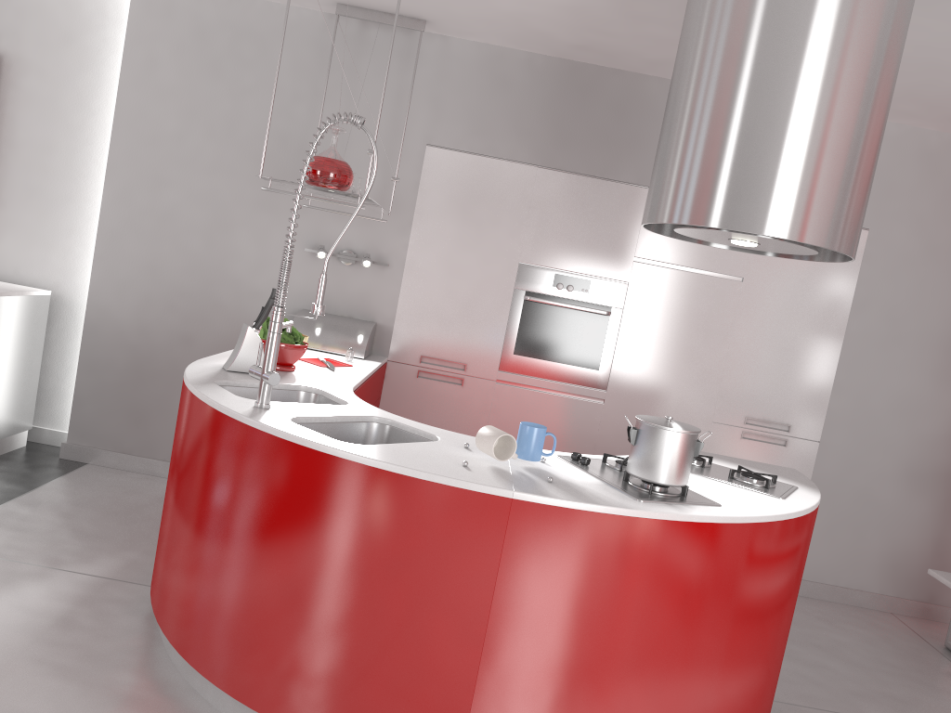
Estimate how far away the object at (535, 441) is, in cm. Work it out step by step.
Edge pixels: (516, 441), (556, 441)
Physical size: about 11.7 cm
Size in the image = 556 - 516 = 40 px
Focal length: about 820 px
Distance = focal length * physical size / size in the image = 820 * 11.7 / 40 = 239.8 cm
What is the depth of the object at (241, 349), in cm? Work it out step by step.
Edge pixels: (251, 326), (229, 371)
Physical size: about 18.8 cm
Size in the image = sqrt((251 - 229)^2 + (371 - 326)^2) = 50 px
Distance = focal length * physical size / size in the image = 820 * 18.8 / 50 = 308.3 cm
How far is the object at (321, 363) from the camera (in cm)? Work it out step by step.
Edge pixels: (298, 360), (353, 365)
Physical size: about 25.1 cm
Size in the image = sqrt((353 - 298)^2 + (365 - 360)^2) = 55 px
Distance = focal length * physical size / size in the image = 820 * 25.1 / 55 = 374.2 cm
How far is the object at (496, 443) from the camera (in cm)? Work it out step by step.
Edge pixels: (477, 432), (515, 452)
Physical size: about 12.3 cm
Size in the image = sqrt((515 - 477)^2 + (452 - 432)^2) = 43 px
Distance = focal length * physical size / size in the image = 820 * 12.3 / 43 = 234.6 cm
